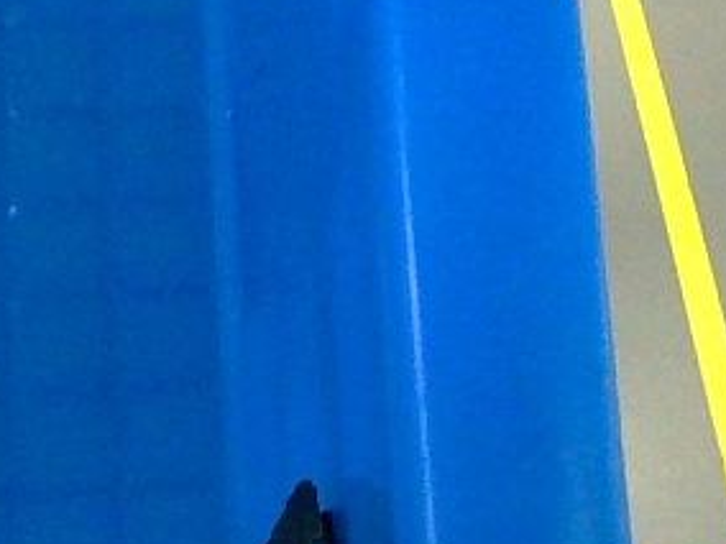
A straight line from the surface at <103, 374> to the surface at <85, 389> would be 0.5 cm long.
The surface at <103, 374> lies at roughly 21.8 cm from the camera.
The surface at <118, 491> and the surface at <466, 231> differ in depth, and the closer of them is the surface at <466, 231>.
